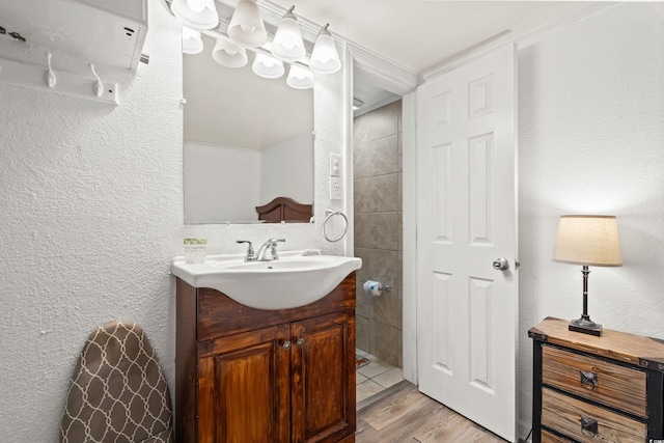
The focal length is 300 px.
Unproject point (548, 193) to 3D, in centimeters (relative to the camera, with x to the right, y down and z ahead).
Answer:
(118, -15, 166)

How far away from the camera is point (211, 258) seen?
1.33m

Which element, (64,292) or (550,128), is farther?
(550,128)

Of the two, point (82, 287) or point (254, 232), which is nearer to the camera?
point (82, 287)

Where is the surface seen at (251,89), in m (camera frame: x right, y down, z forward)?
(-0.40, -0.65, 1.50)

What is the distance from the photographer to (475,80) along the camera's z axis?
1780 mm

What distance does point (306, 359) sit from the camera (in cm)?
126

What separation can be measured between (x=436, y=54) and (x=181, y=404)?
2.33 metres

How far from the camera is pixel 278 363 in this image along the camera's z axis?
1176 mm

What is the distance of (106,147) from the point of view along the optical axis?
1130mm

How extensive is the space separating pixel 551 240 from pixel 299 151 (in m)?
1.44

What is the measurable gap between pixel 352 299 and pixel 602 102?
155 cm

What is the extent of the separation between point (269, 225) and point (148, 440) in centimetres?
95

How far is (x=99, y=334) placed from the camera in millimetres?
1092

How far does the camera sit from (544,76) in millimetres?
1691

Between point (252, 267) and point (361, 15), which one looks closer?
point (252, 267)

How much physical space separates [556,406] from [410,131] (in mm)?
1787

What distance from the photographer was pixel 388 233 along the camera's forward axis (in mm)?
2531

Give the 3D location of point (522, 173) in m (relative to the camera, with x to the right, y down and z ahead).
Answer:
(1.10, -0.28, 1.76)

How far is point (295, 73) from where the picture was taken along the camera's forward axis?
1620 millimetres

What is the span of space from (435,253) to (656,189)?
1.06m

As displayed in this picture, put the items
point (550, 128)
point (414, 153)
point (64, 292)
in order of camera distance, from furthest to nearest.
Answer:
point (414, 153)
point (550, 128)
point (64, 292)

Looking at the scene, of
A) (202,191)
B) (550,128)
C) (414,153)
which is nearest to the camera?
(202,191)
